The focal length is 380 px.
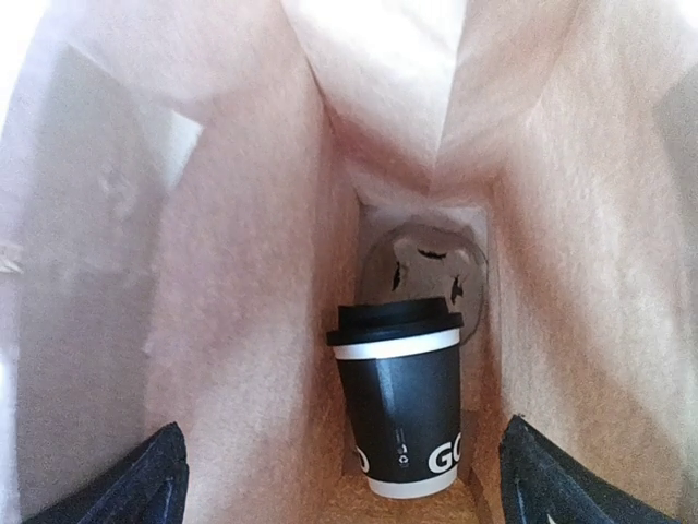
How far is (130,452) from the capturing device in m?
0.074

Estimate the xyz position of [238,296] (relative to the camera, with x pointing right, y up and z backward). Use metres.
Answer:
(-0.034, -0.013, -0.124)

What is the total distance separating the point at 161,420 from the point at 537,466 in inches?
3.78

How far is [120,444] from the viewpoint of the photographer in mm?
71

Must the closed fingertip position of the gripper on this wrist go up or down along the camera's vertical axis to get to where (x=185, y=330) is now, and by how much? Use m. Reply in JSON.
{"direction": "up", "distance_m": 0.032}

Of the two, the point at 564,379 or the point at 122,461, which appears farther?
the point at 564,379

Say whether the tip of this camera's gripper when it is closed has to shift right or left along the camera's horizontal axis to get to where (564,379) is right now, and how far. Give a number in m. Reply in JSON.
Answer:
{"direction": "right", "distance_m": 0.103}

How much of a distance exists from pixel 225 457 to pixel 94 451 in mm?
60

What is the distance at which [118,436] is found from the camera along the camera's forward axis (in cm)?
7.0

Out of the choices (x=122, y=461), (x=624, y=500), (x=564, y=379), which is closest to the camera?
(x=624, y=500)

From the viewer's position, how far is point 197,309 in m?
0.104

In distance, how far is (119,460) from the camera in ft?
0.230

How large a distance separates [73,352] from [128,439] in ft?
0.091

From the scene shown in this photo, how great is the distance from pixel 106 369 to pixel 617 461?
0.160 m

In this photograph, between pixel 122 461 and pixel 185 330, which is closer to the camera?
pixel 122 461

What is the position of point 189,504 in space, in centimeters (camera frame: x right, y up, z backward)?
(-4.7, -7.6, -9.3)

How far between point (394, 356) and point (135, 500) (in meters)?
0.131

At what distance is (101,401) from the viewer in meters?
0.067

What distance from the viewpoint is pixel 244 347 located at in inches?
5.08

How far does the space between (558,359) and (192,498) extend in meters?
0.163

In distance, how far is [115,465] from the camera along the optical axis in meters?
0.068

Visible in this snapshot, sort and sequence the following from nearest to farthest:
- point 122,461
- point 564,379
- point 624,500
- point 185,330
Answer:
point 624,500, point 122,461, point 185,330, point 564,379

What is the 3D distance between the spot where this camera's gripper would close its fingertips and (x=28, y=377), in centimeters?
7.9

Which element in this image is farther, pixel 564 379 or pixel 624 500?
pixel 564 379

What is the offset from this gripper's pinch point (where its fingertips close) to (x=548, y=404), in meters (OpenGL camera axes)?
(0.102, -0.020, -0.065)

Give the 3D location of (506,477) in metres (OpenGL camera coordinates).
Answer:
(0.047, -0.062, -0.087)

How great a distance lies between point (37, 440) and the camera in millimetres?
50
